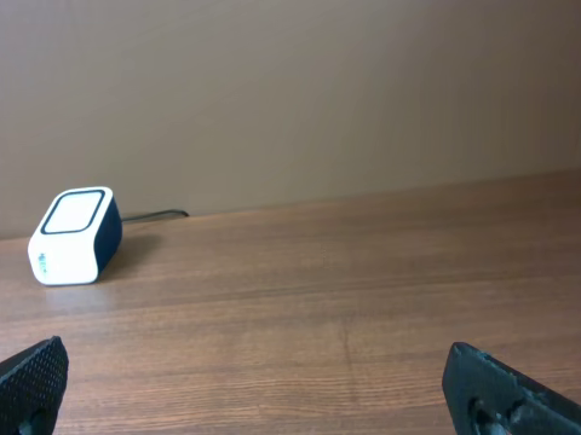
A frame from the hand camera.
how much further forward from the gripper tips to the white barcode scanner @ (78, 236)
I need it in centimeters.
~35.4cm.
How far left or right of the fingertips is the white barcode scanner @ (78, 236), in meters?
0.221m left.
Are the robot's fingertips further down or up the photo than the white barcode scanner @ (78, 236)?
Down.
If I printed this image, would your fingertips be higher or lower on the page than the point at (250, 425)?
Higher.
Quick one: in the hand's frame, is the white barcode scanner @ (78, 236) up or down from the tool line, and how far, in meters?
0.151m down.
